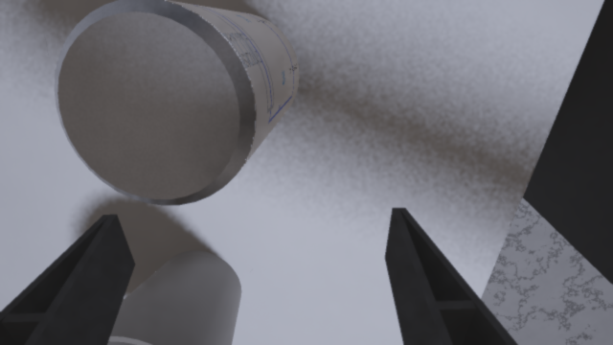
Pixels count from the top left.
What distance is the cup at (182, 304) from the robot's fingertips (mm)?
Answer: roughly 144mm
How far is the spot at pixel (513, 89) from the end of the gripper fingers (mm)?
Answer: roughly 191mm
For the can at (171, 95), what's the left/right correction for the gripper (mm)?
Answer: 27mm left
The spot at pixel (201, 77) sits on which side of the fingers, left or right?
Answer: left
